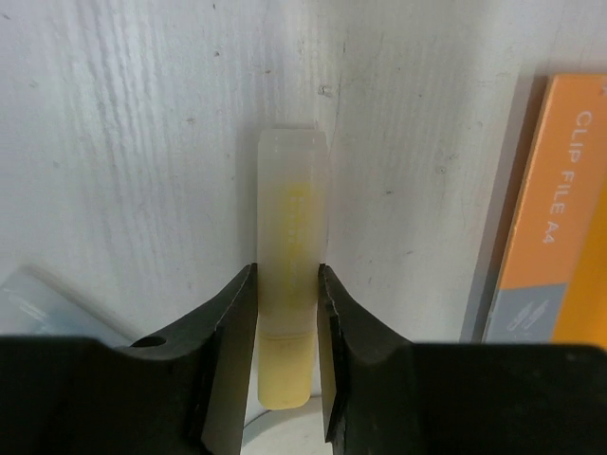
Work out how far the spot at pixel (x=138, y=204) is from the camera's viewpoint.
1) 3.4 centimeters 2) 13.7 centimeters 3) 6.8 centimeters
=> 2) 13.7 centimeters
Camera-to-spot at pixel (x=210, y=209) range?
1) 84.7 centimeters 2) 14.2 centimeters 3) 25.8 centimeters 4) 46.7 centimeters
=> 2) 14.2 centimeters
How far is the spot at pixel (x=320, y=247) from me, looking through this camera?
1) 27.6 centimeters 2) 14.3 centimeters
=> 2) 14.3 centimeters
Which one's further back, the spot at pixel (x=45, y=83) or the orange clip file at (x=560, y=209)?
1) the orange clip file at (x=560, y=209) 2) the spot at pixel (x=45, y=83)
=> 1) the orange clip file at (x=560, y=209)
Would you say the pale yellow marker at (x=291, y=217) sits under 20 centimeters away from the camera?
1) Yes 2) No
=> 1) Yes
